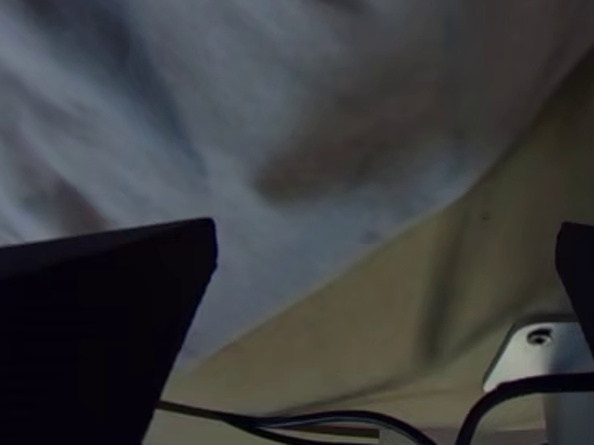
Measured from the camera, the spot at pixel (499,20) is 8 centimeters away.
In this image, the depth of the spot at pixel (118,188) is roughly 13 centimeters.
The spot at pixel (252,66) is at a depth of 10 centimeters.
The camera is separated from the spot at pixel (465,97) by 9 centimeters.
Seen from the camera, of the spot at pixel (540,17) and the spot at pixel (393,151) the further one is the spot at pixel (393,151).
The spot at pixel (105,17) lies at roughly 10 centimeters from the camera.
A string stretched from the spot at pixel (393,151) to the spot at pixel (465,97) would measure 2 centimeters.
